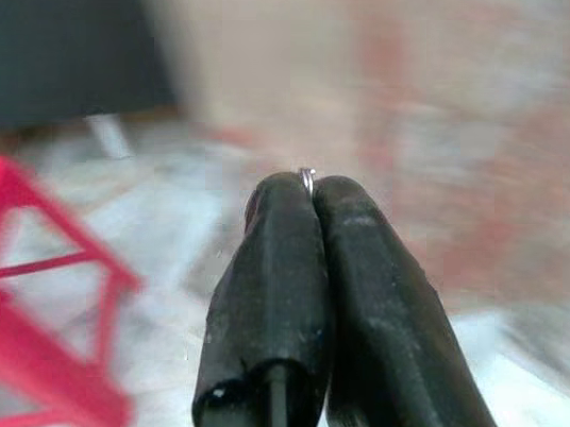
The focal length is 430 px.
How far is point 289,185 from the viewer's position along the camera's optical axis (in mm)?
83

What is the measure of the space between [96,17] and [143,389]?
729mm

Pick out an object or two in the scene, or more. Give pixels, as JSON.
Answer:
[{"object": "small metal ring", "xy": [306, 175]}]

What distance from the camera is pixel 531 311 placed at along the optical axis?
0.801 m

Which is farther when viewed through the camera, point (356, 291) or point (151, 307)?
point (151, 307)

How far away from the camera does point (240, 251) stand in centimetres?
6.6

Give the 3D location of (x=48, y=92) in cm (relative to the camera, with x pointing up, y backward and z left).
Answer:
(26.1, -91.3, 51.3)

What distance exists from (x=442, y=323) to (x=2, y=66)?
3.490 ft

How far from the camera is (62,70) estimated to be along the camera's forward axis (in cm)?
88.3

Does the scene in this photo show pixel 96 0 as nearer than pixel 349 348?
No

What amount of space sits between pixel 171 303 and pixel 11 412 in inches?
13.55

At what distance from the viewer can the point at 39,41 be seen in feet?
2.783

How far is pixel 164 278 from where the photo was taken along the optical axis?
0.985m

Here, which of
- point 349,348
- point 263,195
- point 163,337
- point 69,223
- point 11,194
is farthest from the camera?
point 163,337

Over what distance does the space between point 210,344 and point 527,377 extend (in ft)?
3.035

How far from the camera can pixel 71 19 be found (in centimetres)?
83.0

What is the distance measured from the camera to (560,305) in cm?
77.6

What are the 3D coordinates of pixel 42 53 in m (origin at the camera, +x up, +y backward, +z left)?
(0.328, -0.861, 0.498)
